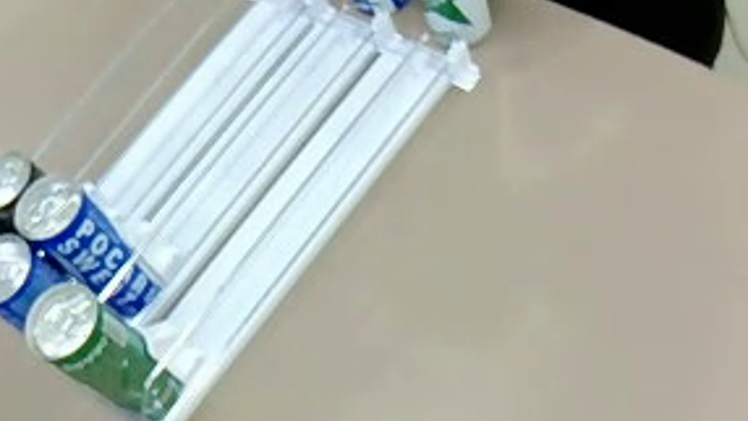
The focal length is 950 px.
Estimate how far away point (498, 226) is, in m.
0.667
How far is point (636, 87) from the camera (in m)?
0.668
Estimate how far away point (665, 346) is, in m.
0.590
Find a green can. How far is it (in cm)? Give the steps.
Pixel: (79, 333)
Edges: (82, 380), (129, 324)
Size in the image = sqrt((129 - 82)^2 + (380 - 324)^2) = 73 px
Physical size ≈ 4.7 cm
Distance = focal length * physical size / size in the image = 950 * 4.7 / 73 = 61.2 cm
